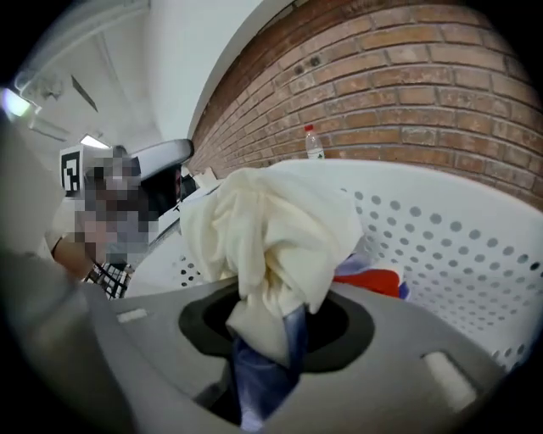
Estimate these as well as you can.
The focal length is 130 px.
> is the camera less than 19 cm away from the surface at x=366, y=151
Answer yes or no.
no
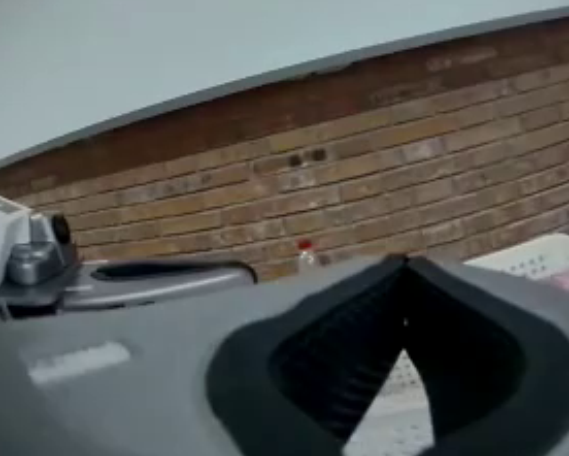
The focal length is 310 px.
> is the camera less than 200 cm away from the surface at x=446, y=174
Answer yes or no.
yes
